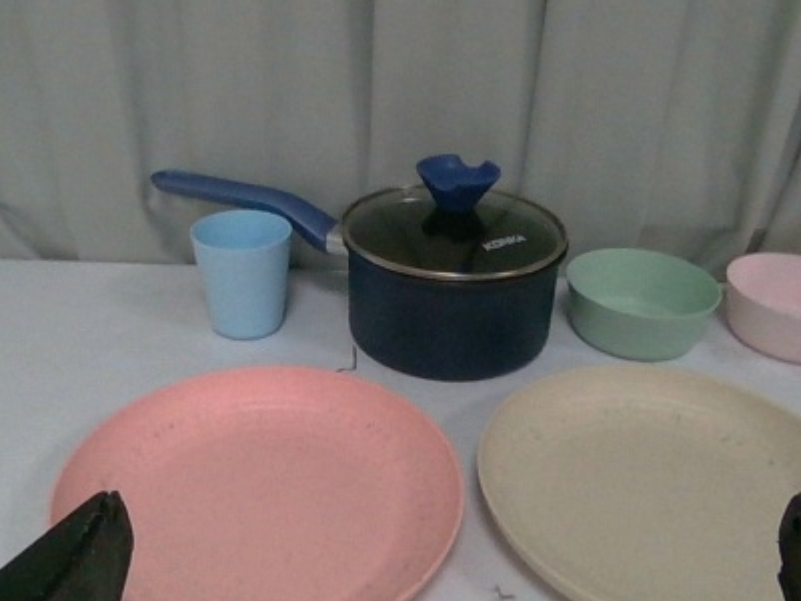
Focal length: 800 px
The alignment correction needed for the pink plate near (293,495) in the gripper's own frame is 5.1 cm left and 24.8 cm down.
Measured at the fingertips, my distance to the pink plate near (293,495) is 37.8 cm.
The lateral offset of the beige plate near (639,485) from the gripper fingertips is 15.7 cm right.
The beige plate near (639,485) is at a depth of 48.0 cm.
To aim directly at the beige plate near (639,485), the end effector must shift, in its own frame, down.
